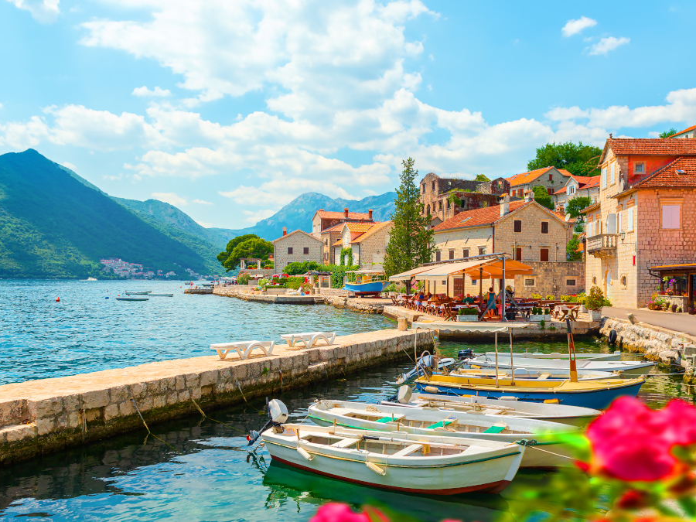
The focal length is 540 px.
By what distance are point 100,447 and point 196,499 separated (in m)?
3.02

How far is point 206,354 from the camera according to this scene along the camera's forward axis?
70.3ft

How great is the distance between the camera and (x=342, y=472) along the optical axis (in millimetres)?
8672

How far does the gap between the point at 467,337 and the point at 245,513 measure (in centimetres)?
1886

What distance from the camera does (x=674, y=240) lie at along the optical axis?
2931 cm

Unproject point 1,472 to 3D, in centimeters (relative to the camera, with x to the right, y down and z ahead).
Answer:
(-560, 343, 872)

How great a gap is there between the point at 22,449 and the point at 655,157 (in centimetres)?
3432

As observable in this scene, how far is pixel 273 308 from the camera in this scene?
49375 mm

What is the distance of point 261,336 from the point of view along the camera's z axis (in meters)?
27.4

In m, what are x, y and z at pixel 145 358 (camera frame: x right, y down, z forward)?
(-7.58, 3.66, 20.18)

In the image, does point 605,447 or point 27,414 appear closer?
point 605,447

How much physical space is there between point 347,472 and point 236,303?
168 ft

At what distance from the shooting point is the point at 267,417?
1248 cm

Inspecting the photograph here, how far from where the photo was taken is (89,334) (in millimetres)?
28908

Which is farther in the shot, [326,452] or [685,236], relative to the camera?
[685,236]

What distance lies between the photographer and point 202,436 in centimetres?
1106

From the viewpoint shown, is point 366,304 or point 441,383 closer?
point 441,383

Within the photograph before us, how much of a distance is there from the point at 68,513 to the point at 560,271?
40268 millimetres

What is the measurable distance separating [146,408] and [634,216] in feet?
92.3

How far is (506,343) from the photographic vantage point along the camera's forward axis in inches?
937

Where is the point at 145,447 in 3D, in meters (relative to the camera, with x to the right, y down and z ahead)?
(-3.88, 3.57, 10.29)

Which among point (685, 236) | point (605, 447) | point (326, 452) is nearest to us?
point (605, 447)

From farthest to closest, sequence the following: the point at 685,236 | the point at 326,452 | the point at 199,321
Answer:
the point at 199,321 > the point at 685,236 > the point at 326,452
